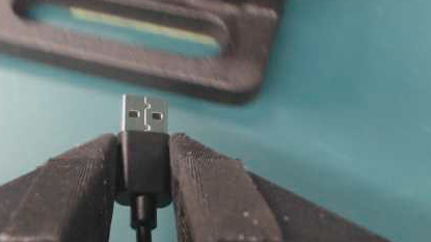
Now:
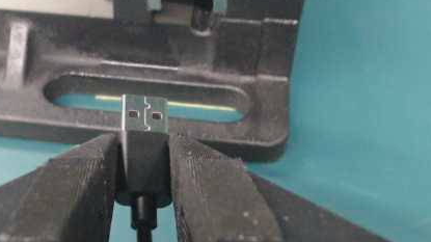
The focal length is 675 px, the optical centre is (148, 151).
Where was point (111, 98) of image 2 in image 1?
[87, 12]
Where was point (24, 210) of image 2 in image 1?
on the gripper
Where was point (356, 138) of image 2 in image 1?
[341, 85]
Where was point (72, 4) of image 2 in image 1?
out of view
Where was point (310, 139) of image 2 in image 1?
[291, 80]
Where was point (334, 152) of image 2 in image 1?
[313, 98]
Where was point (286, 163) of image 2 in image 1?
[257, 105]
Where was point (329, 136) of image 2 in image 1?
[313, 79]
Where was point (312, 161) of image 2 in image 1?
[285, 106]
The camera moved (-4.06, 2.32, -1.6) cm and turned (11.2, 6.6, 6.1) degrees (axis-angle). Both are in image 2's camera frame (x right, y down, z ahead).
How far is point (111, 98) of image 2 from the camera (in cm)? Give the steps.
In image 1: (87, 12)
Lens distortion: small
With the camera's turn undone = (87, 12) rotated by (-11.2, -6.6, -6.1) degrees = (2, 156)
Shift in x = 2 − 111 = -109 px
Pixels from centre = 2 − 148 = -146 px
Depth = (focal length × move right − pixels from centre × move ahead) / shift = (675 × (-4.06) − (-146) × (-1.6)) / (-109) = (-2740.5 − 233.6) / (-109) = -2974.1 / (-109) = 27.3 cm
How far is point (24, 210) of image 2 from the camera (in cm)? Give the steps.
In image 1: it moves with the camera, so can't triangulate
Depth by eye ≈ 9.8 cm
